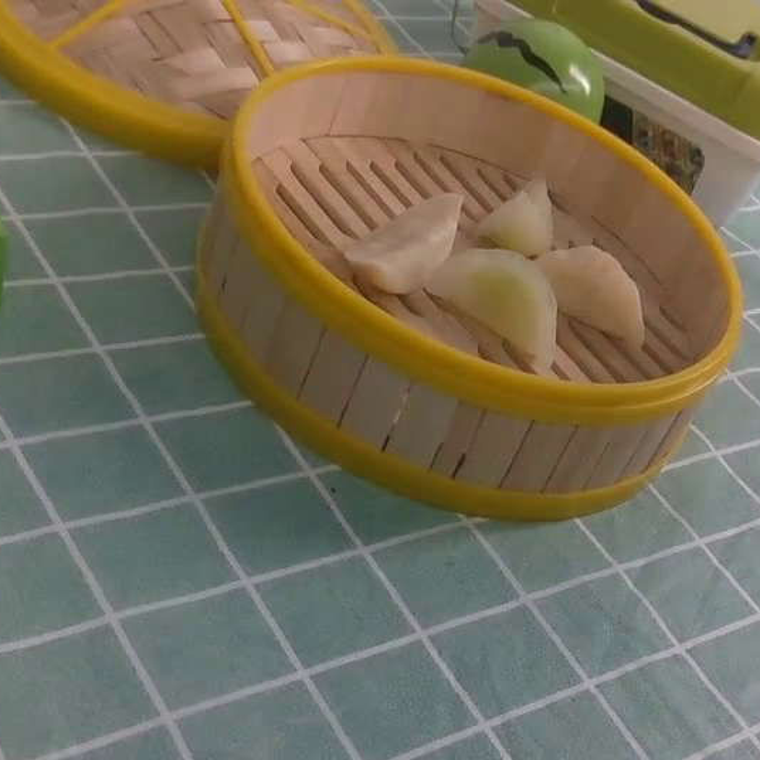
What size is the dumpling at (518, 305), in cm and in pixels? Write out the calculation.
True size ≈ 5.2 cm
Opposite edges: (453, 256), (555, 333)
Size in pixels = √((555 − 453)² + (333 − 256)²) = 128 px
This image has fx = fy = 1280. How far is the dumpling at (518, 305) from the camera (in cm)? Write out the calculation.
Distance = focal length × true size / size in pixels = 1280 × 5.2 / 128 = 52.0 cm
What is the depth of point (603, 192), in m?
0.603
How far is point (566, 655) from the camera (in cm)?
45.5
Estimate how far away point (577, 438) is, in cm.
46.7
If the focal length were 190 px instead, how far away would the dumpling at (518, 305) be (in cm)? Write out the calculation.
Distance = focal length × true size / size in pixels = 190 × 5.2 / 128 = 7.7 cm
